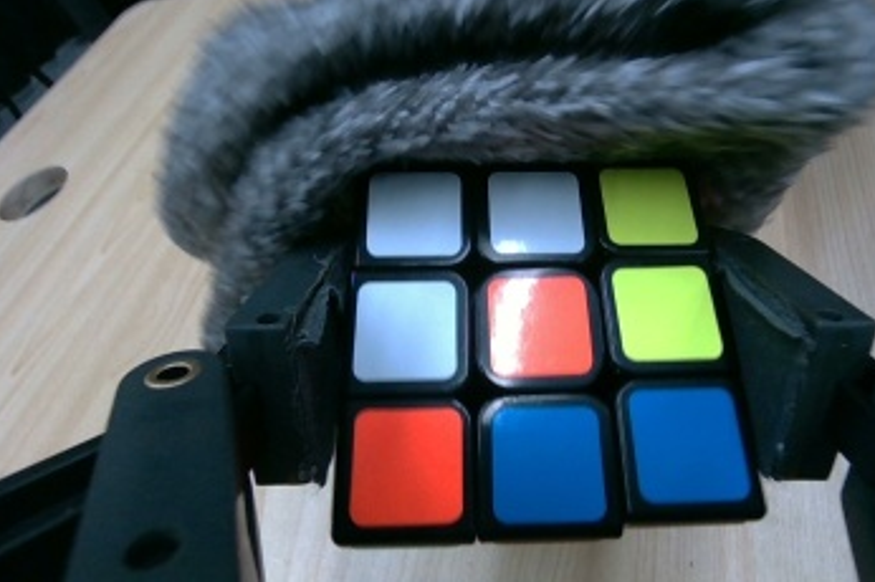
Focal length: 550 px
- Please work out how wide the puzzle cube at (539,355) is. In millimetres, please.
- 57 mm or so.
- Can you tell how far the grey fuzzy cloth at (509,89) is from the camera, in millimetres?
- Somewhere near 97 mm.
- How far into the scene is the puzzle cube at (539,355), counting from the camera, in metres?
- Around 0.083 m.
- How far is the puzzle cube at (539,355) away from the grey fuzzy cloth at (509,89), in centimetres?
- It comes to 4.7 cm.
